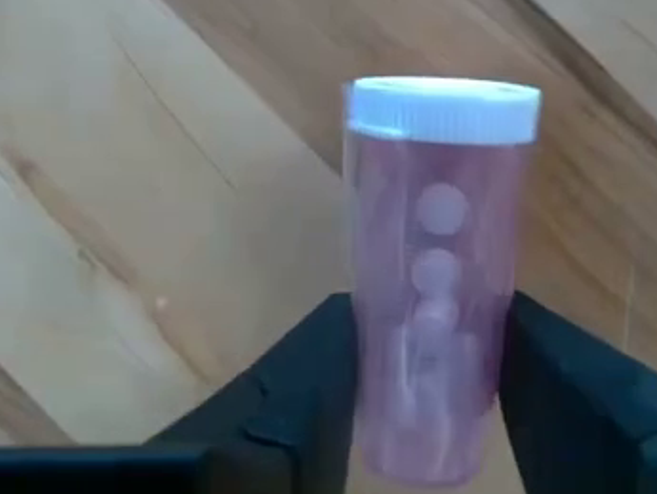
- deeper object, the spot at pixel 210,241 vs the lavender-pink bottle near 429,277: spot at pixel 210,241
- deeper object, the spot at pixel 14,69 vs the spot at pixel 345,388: spot at pixel 14,69
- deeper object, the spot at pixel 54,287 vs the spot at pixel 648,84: spot at pixel 54,287
